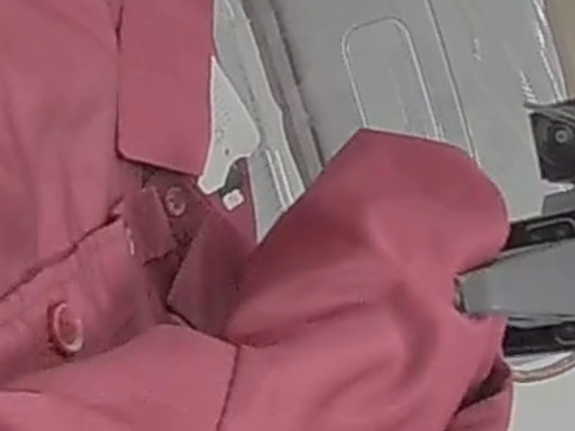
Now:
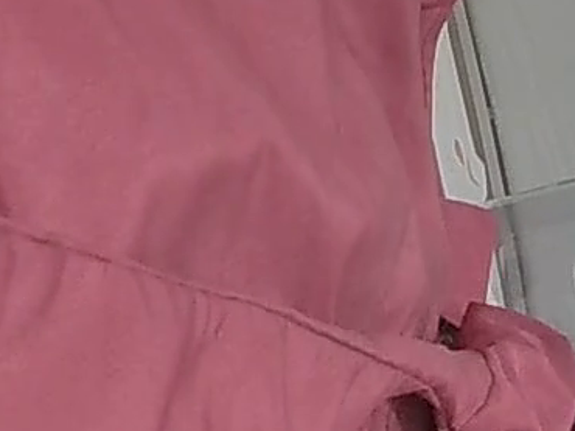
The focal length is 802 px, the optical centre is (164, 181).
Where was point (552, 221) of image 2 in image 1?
out of view
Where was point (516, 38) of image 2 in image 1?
out of view
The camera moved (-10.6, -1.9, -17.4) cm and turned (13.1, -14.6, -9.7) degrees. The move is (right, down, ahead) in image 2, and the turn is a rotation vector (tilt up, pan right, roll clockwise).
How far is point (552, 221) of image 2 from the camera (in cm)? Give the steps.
Match in image 1: out of view, so can't triangulate
Depth: about 61.9 cm
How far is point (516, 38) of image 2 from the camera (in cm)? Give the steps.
Match in image 1: out of view, so can't triangulate
Depth: about 108.5 cm
